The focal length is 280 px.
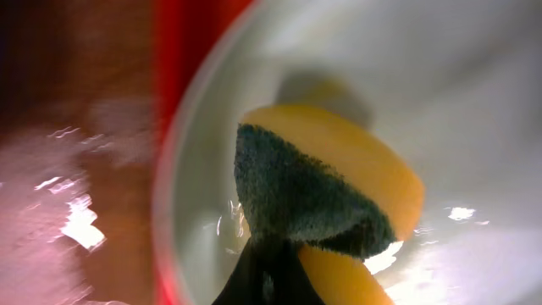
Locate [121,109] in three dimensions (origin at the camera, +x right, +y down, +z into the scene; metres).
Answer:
(-0.054, -0.016, 0.098)

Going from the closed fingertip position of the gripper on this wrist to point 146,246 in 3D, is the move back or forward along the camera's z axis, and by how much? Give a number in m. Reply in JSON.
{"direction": "forward", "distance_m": 0.022}

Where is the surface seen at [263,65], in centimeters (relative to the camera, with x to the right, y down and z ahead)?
(-0.3, -3.0, 9.3)

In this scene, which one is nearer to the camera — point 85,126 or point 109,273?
point 85,126

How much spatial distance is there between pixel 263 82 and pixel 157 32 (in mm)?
38

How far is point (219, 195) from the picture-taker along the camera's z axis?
0.11m

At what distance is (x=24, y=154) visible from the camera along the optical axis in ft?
0.34

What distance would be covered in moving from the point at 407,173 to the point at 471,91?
0.04m

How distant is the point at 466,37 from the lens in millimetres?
92

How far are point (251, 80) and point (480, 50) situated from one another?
7.9 cm

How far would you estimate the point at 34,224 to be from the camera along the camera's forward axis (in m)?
0.11

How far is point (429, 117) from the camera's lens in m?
0.10

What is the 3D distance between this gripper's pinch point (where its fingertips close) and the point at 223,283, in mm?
43

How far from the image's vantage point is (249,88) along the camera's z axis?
96mm

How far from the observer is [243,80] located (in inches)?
3.73

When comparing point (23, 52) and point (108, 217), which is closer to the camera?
point (23, 52)

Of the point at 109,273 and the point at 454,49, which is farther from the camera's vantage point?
the point at 109,273

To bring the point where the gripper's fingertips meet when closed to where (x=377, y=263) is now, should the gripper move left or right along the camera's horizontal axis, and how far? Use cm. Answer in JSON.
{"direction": "right", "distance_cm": 4.7}

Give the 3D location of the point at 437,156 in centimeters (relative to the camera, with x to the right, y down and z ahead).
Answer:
(6.4, 0.1, 10.5)

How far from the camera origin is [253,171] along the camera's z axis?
7.9 cm

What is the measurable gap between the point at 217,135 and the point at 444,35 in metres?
0.09

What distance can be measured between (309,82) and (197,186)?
0.189ft

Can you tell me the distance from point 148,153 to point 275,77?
0.06 meters

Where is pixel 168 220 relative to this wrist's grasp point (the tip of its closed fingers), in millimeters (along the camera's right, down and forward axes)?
(-41, -6, 17)

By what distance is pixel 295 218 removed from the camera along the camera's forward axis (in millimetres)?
80
